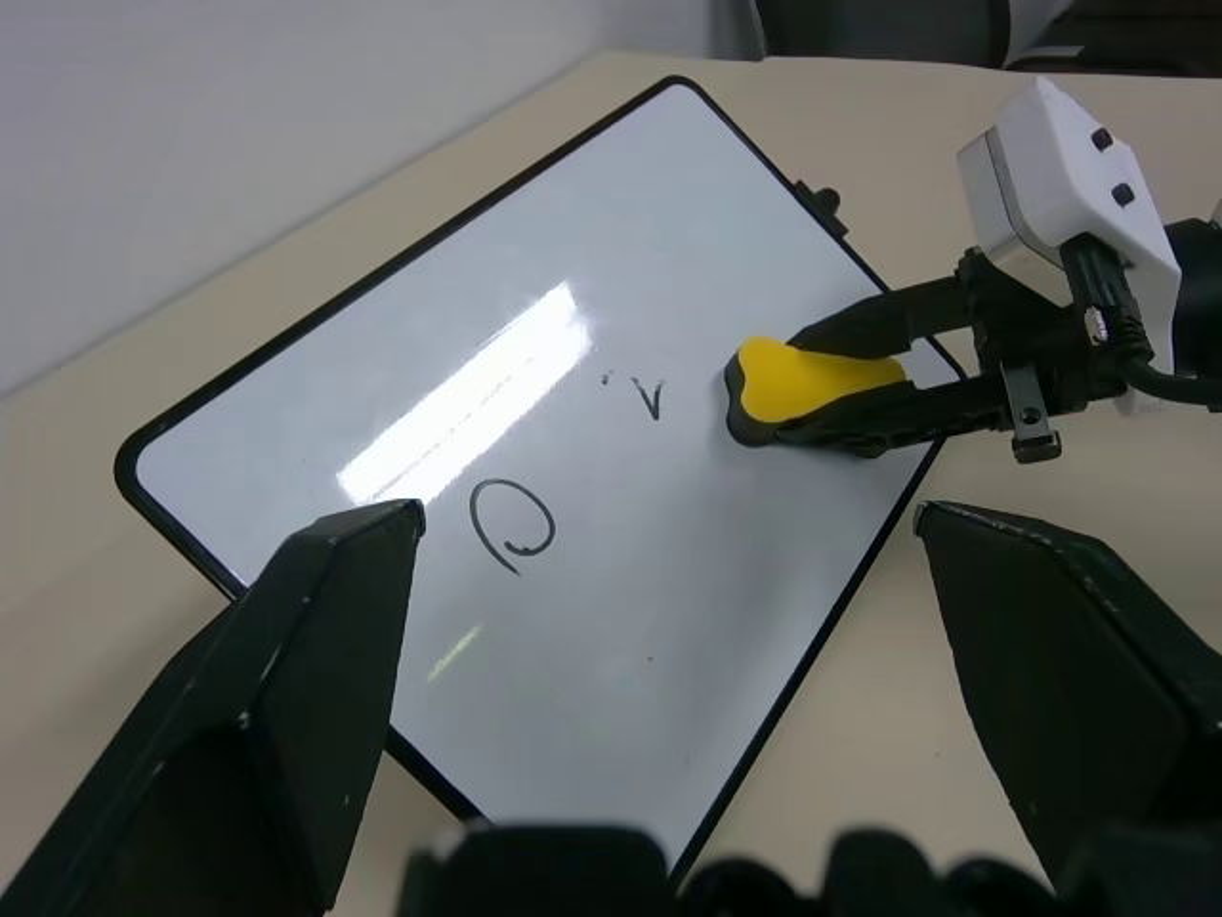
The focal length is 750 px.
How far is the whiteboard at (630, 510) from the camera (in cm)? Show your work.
Real span: about 19.7 cm
Edge pixels: (386, 265), (799, 679)
Span in pixels = sqrt((799 - 386)^2 + (679 - 265)^2) = 585 px
Depth = focal length * real span / span in pixels = 750 * 19.7 / 585 = 25.3 cm
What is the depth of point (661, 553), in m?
0.254
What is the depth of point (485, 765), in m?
0.213
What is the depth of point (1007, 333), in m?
0.229
